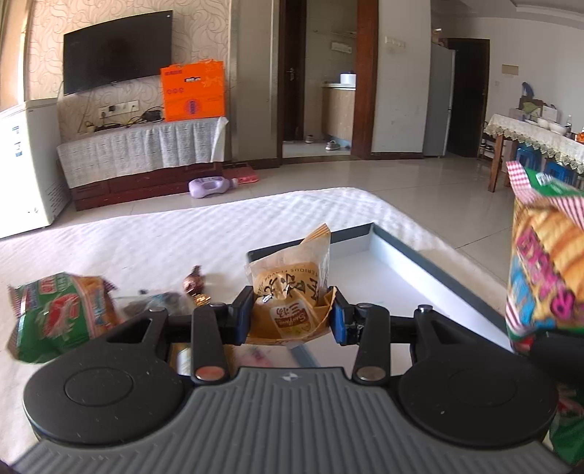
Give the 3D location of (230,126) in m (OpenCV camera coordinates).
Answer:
(-0.503, -0.833, 2.084)

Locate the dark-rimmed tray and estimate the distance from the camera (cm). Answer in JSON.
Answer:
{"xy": [434, 268], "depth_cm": 26.6}

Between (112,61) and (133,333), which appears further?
(112,61)

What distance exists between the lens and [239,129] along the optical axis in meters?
2.13

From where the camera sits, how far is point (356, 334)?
106 millimetres

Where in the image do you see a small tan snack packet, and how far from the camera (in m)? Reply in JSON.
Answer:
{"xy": [290, 288], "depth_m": 0.133}

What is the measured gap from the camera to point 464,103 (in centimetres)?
336.3

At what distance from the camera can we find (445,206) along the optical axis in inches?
68.05

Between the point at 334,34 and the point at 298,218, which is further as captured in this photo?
the point at 334,34

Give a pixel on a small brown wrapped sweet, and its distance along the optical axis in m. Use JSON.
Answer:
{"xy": [193, 283], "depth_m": 0.284}

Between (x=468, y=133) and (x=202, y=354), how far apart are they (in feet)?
15.40

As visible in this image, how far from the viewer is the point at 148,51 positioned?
1.51 m

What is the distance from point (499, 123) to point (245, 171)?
2.33 m

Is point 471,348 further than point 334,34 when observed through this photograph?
No

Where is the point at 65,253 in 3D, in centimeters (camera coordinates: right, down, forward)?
(-37.7, 4.2, 33.3)

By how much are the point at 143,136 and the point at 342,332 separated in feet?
6.02

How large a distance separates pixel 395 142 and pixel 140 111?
2.56 m

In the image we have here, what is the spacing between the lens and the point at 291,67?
3148 millimetres

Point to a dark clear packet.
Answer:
(157, 303)

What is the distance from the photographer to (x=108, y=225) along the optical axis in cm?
41.6

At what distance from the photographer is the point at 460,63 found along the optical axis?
10.562 ft
